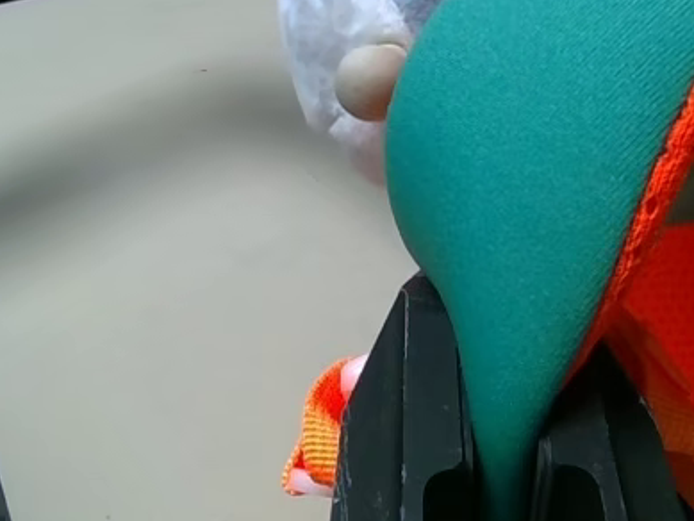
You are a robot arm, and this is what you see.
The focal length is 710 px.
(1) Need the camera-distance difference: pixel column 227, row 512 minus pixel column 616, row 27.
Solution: 8.2 inches
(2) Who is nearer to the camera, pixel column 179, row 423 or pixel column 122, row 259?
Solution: pixel column 179, row 423
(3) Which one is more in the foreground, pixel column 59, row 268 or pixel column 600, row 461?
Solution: pixel column 600, row 461
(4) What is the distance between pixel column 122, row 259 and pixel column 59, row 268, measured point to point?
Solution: 1.3 inches
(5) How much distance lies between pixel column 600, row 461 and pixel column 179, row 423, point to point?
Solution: 10.2 inches
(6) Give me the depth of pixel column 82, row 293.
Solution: 15.2 inches
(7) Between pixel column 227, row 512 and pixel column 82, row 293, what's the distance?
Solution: 6.4 inches
